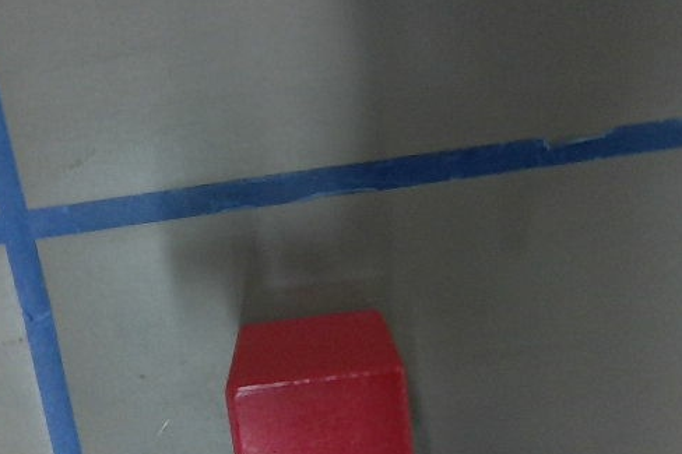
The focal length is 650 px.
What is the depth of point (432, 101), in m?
0.205
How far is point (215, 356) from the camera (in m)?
0.222
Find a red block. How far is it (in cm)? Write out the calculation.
Position in the image: (324, 429)
Edges: (230, 434), (409, 414)
Size in the image = sqrt((409 - 230)**2 + (434 - 414)**2) = 180 px
True size ~ 5.0 cm
Distance from the camera = focal length * true size / size in the image = 650 * 5.0 / 180 = 18.1 cm
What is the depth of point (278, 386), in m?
0.176
